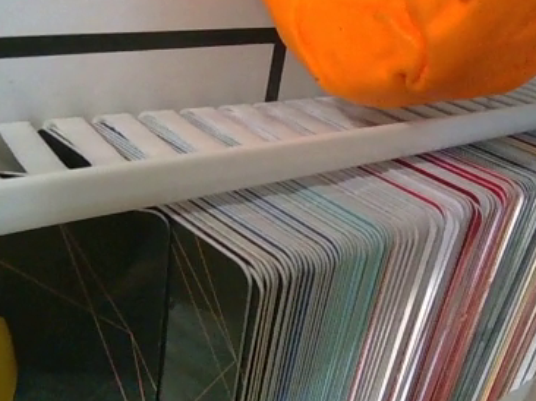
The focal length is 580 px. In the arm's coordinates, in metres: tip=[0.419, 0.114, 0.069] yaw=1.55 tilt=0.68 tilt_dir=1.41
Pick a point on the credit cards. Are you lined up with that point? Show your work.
Credit cards: at (421, 270)
Spot straight below the gripper: (286, 341)
Error right in the picture ≈ 0.028 m
Error up in the picture ≈ 0.001 m
Picture right, in the arm's axes = (cos(yaw), sin(yaw)) = (cos(1.55), sin(1.55)) = (0.021, 1.000)
Picture up, in the arm's axes = (-sin(yaw), cos(yaw)) = (-1.000, 0.021)
Move = error right * picture right + error up * picture up = 0.028 * (0.021, 1.000) + 0.001 * (-1.000, 0.021) = (0.000, 0.028) m
Target = tip + move = (0.419, 0.114) + (0.000, 0.028) = (0.419, 0.142) m
Length of the move = sqrt(0.000^2 + 0.028^2) = 0.028 m
Lined up (within 0.02 m)? 0.028 >= 0.02, so no
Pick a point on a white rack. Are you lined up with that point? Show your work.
White rack: at (173, 173)
Spot straight below the gripper: (286, 341)
Error right in the picture ≈ -0.009 m
Error up in the picture ≈ 0.030 m
Picture right, in the arm's axes = (cos(yaw), sin(yaw)) = (cos(1.55), sin(1.55)) = (0.021, 1.000)
Picture up, in the arm's axes = (-sin(yaw), cos(yaw)) = (-1.000, 0.021)
Move = error right * picture right + error up * picture up = -0.009 * (0.021, 1.000) + 0.030 * (-1.000, 0.021) = (-0.030, -0.008) m
Target = tip + move = (0.419, 0.114) + (-0.030, -0.008) = (0.389, 0.106) m
Length of the move = sqrt((-0.030)^2 + (-0.008)^2) = 0.031 m
Lined up (within 0.02 m)? 0.031 >= 0.02, so no
